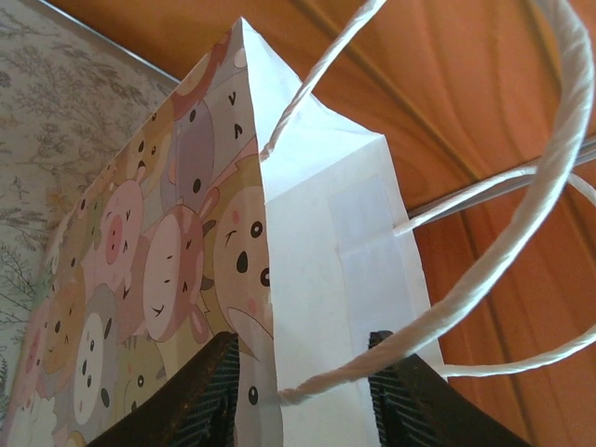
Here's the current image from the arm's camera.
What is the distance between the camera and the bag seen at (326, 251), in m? 0.217 metres.
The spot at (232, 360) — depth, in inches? 3.5 inches.
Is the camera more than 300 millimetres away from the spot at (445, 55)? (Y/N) Y.
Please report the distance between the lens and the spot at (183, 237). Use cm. 14.1 centimetres.
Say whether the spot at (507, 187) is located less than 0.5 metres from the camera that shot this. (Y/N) N.
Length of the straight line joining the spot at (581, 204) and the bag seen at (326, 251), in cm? 73.4 centimetres.
